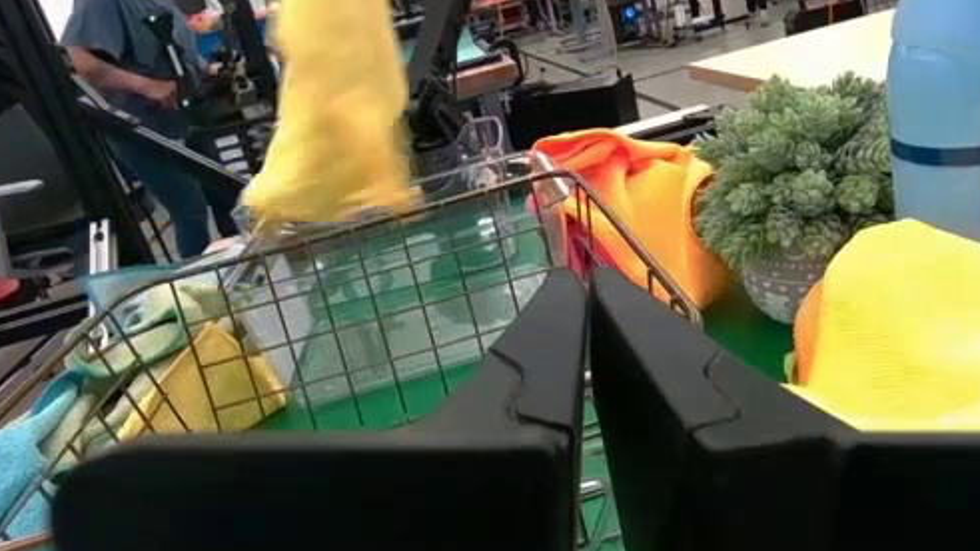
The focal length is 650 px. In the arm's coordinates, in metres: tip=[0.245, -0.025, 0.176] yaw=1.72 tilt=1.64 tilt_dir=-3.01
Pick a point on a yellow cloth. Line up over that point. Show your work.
Yellow cloth: pixel (963, 338)
Spot straight below the gripper: below the picture
Error right in the picture ≈ 0.129 m
Error up in the picture ≈ 0.105 m
Picture right, in the arm's axes = (cos(yaw), sin(yaw)) = (cos(1.72), sin(1.72)) = (-0.149, 0.989)
Picture up, in the arm's axes = (-sin(yaw), cos(yaw)) = (-0.989, -0.149)
Move = error right · picture right + error up · picture up = 0.129 · (-0.149, 0.989) + 0.105 · (-0.989, -0.149) = (-0.123, 0.112) m
Goal = tip + move = (0.245, -0.025) + (-0.123, 0.112) = (0.122, 0.087) m
Distance to move = √((-0.123)² + 0.112²) = 0.166 m
Lined up before moving (within 0.02 m)? 0.166 ≥ 0.02, so no
